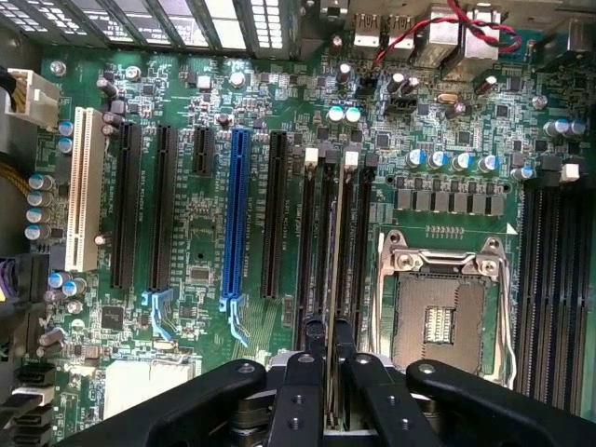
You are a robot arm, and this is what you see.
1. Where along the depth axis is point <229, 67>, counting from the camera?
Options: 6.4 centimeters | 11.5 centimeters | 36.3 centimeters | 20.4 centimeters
20.4 centimeters
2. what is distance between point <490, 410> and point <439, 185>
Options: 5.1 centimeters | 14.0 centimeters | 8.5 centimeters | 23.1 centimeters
14.0 centimeters
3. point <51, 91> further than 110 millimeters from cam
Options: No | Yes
Yes
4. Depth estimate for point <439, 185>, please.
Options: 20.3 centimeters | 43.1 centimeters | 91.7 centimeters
20.3 centimeters
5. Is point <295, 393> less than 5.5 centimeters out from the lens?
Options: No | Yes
No
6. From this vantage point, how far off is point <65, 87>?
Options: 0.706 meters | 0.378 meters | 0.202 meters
0.202 meters
